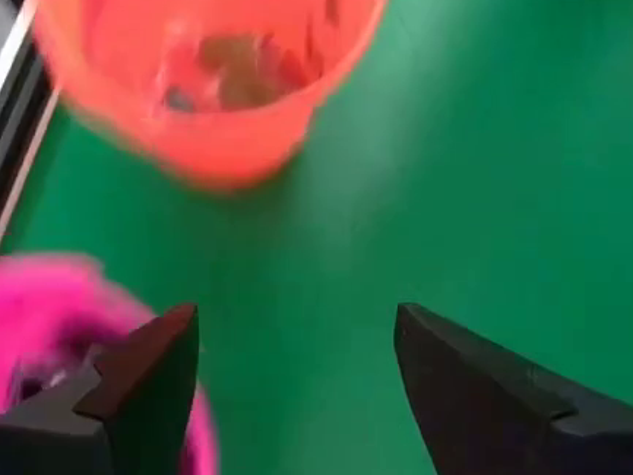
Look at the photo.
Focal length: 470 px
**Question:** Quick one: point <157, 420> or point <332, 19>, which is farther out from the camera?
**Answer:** Point <332, 19>.

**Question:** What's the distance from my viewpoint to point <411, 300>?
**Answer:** Approximately 28.3 centimeters.

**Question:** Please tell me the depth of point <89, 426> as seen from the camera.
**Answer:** Approximately 5.3 centimeters.

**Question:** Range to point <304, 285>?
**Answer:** Approximately 27.7 centimeters.

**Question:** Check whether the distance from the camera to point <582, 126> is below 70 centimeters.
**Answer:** Yes.

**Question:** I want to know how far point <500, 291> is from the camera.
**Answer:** Approximately 29.2 centimeters.

